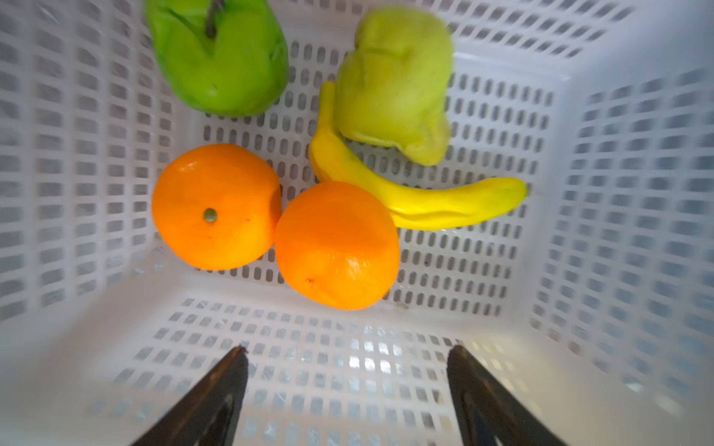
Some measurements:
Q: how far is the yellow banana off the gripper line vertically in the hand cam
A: 2.0 cm up
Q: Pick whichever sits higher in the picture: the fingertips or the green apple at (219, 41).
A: the green apple at (219, 41)
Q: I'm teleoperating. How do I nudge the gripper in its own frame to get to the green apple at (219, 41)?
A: 6.4 cm left, 10.6 cm up, 8.4 cm forward
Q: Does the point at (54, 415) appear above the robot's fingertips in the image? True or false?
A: false
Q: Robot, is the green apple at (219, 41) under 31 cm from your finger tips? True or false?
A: true
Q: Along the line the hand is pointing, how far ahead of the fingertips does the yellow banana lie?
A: around 8.6 cm
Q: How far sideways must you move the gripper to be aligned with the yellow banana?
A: 4.9 cm right
